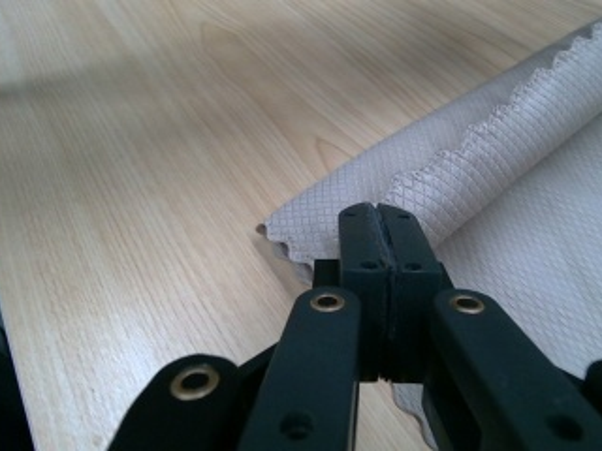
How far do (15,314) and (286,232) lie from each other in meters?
0.100

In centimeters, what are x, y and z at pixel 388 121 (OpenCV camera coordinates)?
(4.3, -5.1, 19.7)

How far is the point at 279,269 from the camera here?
0.500 ft

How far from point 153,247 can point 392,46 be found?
172 mm

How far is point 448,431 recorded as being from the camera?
64 millimetres

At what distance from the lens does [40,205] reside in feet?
0.601

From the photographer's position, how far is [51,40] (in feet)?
0.850

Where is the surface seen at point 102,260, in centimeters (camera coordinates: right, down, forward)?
(-7.6, 1.3, 16.5)

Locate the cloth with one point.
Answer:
(505, 121)

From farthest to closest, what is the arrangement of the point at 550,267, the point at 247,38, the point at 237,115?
1. the point at 247,38
2. the point at 237,115
3. the point at 550,267

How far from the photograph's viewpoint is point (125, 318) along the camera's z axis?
0.149 metres

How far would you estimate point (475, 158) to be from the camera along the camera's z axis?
145mm

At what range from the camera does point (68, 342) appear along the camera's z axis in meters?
0.146

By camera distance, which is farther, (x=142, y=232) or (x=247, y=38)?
(x=247, y=38)

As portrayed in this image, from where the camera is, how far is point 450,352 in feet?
0.205

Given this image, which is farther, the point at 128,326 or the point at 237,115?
the point at 237,115

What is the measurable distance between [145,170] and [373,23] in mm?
162

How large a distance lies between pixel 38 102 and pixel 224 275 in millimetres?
152
